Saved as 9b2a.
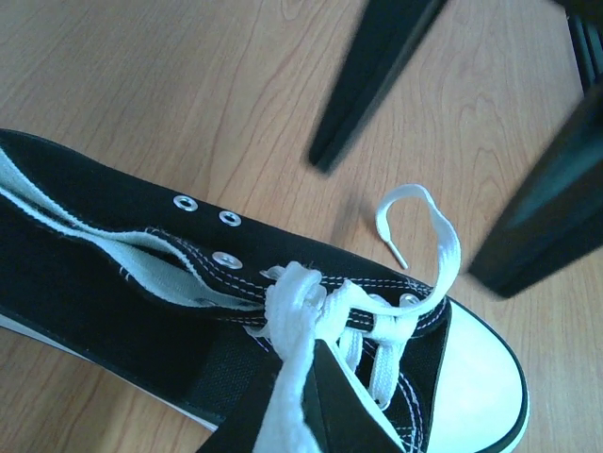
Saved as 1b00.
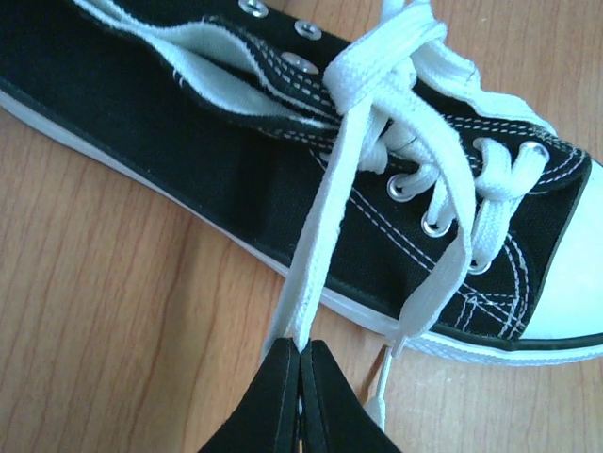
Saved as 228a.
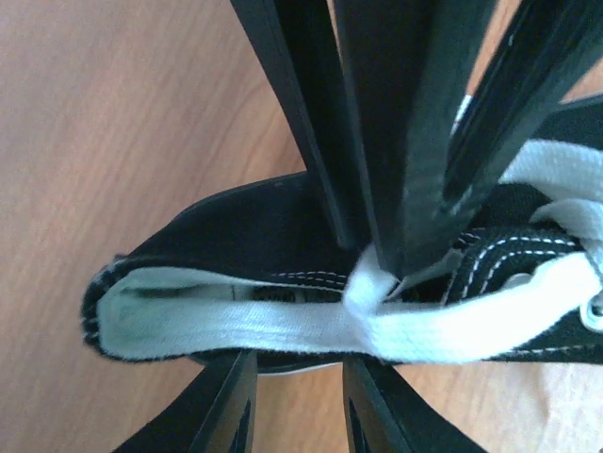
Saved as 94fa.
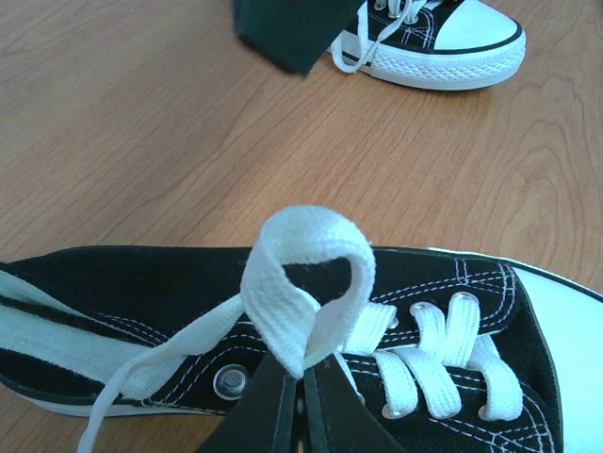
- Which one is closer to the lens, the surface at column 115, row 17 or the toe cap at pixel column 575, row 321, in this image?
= toe cap at pixel column 575, row 321
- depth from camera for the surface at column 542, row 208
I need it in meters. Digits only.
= 0.213
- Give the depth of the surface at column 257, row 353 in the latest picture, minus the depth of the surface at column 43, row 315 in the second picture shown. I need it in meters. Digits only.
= -0.022
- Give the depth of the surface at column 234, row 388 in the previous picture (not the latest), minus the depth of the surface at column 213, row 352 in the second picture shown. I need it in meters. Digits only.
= -0.061
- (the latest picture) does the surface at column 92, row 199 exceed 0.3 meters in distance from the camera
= no
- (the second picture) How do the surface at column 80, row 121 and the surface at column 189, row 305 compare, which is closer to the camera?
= surface at column 80, row 121
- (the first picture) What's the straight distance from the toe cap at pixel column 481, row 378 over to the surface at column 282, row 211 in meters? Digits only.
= 0.118
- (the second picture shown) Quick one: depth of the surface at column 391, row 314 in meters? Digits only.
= 0.117
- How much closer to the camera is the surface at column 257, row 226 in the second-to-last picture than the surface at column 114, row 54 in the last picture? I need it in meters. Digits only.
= 0.165
